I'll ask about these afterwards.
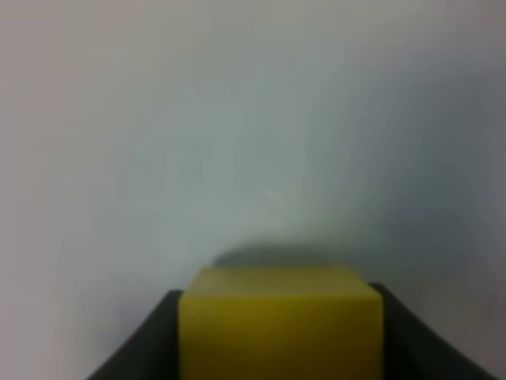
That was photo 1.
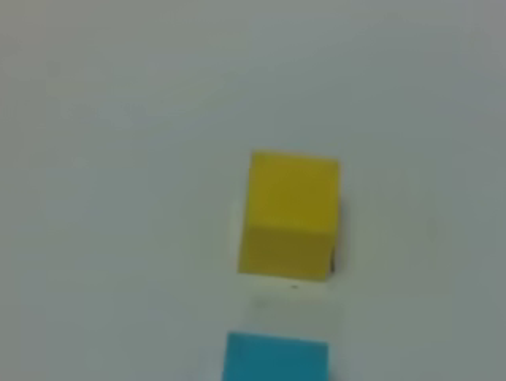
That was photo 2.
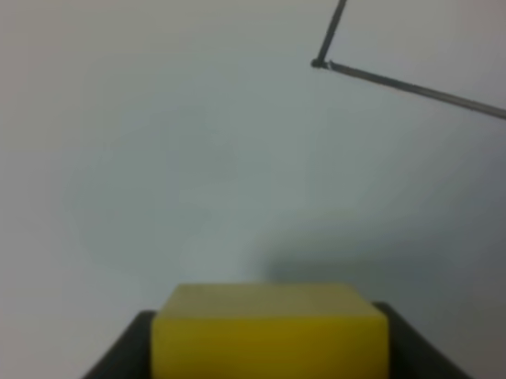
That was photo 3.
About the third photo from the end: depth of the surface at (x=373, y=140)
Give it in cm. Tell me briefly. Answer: Close to 13.5 cm.
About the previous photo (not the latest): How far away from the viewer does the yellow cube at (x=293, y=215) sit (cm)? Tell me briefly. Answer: About 40.3 cm from the camera.
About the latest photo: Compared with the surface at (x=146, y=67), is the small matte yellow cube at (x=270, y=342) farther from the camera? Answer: No.
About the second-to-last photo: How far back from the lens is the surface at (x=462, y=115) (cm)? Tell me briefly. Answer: Estimated at 50.0 cm.
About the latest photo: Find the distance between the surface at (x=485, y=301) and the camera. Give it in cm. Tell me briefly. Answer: 16.4 cm from the camera.
